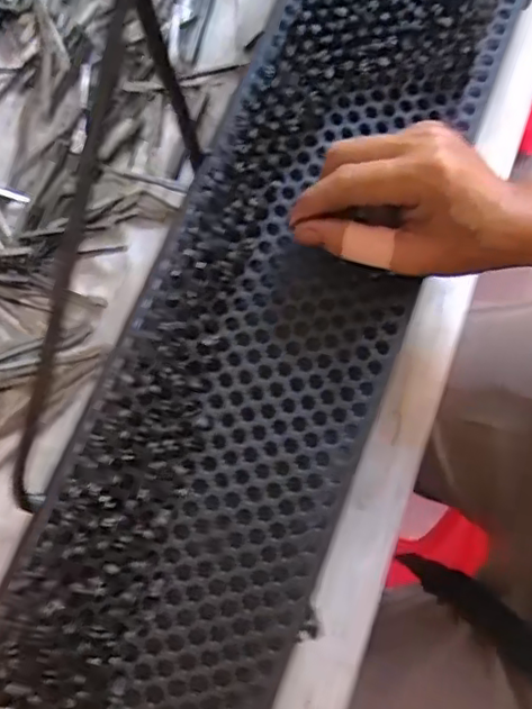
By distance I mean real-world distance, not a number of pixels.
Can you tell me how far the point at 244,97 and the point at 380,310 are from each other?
0.487 ft

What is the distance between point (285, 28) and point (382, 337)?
0.20 meters

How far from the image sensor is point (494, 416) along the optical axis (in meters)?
0.46

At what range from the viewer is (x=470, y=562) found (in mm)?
614

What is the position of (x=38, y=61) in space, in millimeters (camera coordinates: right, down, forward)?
(-159, -209, 463)

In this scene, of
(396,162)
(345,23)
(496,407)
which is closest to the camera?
(396,162)

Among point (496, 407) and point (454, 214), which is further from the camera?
point (496, 407)

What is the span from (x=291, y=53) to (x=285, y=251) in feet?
0.39

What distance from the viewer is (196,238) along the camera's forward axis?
365 mm

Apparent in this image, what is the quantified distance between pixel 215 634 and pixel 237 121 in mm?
269

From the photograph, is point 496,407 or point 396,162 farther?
point 496,407

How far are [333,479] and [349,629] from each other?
0.328 feet

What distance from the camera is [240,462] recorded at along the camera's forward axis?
351mm

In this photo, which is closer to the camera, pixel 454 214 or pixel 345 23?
pixel 454 214

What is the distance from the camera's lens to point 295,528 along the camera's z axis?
345mm

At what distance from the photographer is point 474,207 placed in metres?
0.32

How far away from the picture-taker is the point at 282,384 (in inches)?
14.02

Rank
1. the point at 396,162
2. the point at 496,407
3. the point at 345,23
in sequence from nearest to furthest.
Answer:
the point at 396,162 < the point at 345,23 < the point at 496,407

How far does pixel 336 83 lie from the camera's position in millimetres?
383

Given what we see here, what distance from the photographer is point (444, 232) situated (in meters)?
0.33

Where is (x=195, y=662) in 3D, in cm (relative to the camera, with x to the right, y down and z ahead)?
(-3.2, 14.1, 33.9)

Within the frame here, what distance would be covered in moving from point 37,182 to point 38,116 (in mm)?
52

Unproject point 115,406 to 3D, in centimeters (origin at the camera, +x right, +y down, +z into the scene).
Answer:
(-7.6, 2.4, 35.6)
